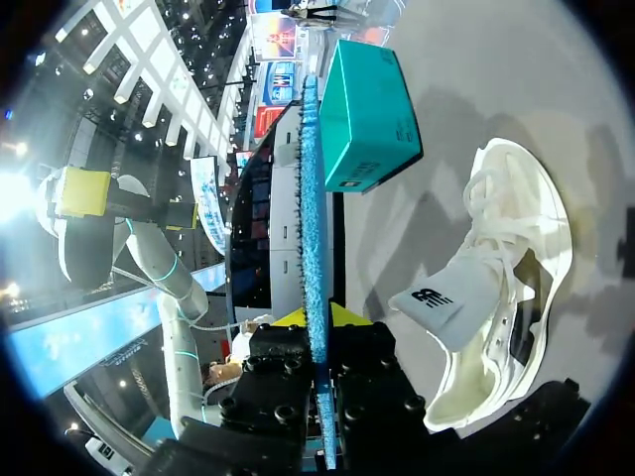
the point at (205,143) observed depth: 6.20 m.
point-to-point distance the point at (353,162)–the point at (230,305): 2.75 m.
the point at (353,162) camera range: 0.40 m.
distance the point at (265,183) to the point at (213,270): 5.15 m.
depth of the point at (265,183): 2.64 m.
